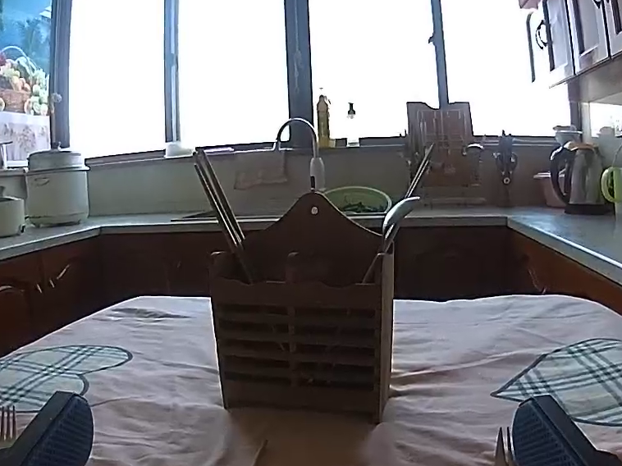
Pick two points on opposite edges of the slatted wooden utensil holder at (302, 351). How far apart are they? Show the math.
Real span ≈ 18.2 cm
Edges: (298, 409), (304, 195)
Apparent span = √((304 - 298)² + (409 - 195)²) = 214 px
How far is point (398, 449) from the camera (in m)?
0.330
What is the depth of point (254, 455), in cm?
33.1
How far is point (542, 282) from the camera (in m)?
1.074
